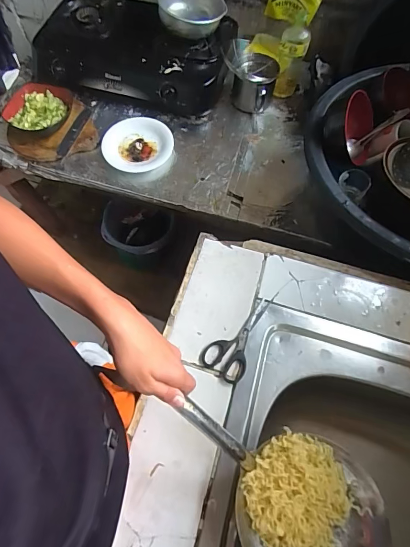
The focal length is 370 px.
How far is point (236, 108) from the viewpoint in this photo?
3.593 feet

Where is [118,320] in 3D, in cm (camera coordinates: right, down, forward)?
(-9.0, 4.7, 38.3)

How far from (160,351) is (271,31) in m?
1.240

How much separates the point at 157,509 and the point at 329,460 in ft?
0.759

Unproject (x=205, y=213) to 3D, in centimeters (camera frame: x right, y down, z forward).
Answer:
(0.1, -15.7, 93.4)

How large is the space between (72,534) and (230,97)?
1070 millimetres

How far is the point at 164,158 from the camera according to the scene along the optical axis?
0.978 meters

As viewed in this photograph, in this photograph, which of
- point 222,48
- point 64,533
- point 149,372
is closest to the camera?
point 64,533

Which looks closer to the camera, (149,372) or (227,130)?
(149,372)

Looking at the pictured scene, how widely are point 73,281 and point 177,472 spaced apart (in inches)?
12.74

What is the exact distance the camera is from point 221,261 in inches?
27.13

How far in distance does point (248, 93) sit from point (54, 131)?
56.1 cm

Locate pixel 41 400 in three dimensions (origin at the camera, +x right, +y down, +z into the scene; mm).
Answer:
(-115, 88, 263)

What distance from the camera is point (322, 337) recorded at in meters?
0.631

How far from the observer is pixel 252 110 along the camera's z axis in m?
1.078

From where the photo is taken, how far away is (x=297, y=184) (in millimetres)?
971

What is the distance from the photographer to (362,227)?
672 mm

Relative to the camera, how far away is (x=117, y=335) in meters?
0.382

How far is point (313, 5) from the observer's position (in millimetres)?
1070

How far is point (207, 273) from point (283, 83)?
77.3 centimetres

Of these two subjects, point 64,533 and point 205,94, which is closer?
point 64,533

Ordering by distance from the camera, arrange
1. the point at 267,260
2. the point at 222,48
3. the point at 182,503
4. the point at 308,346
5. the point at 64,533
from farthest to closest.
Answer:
the point at 222,48 > the point at 267,260 > the point at 308,346 > the point at 182,503 > the point at 64,533
